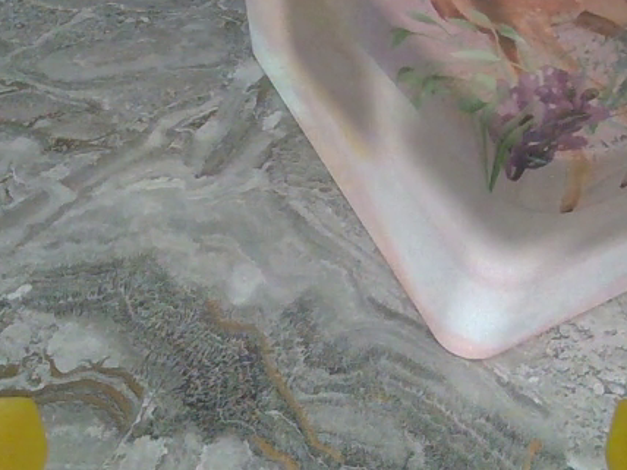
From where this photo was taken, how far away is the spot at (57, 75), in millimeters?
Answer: 251
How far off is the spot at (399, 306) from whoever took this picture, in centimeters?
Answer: 17.8
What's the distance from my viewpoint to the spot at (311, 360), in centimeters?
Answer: 16.9
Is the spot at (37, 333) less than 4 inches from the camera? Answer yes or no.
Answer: No
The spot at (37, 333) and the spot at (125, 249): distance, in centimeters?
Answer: 3.7
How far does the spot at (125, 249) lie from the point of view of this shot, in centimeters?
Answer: 19.4
